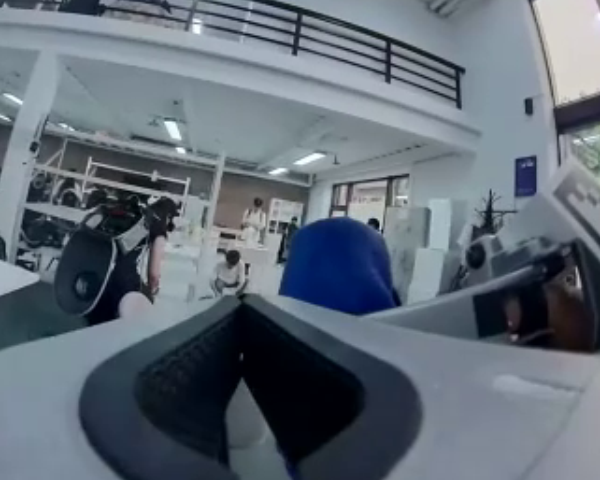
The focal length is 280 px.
1. With the surface at (326, 71) as zero, what's the depth of the surface at (344, 4) (m)? A rough figure will do.
0.5 m behind.
2. ok so the surface at (43, 247) and the surface at (468, 12), which one is further away from the camera in this shot
Looks like the surface at (468, 12).
3. Please verify whether the lens is less than 1.8 m from the surface at (494, 211). Write 1 for yes and 0 for no.
0
4. What's the distance from my viewpoint to the surface at (408, 30) (m)? A rough figure will do.
The camera is 3.5 m from the surface at (408, 30).
